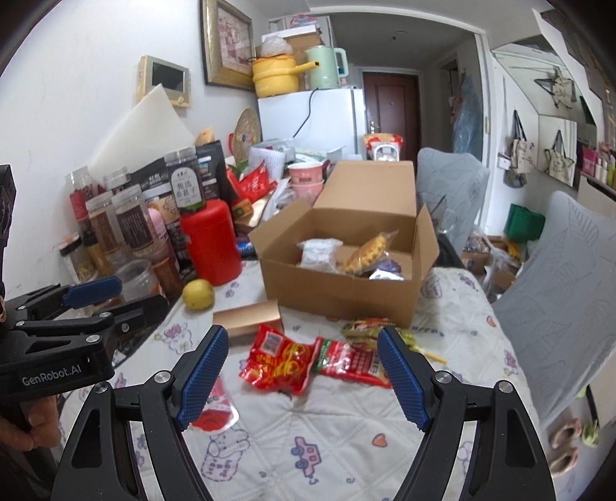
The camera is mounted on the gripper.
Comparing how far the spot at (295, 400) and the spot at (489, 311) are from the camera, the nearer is the spot at (295, 400).
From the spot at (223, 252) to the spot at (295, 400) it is 0.297 m.
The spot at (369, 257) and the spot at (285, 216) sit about 0.171 m from each other.
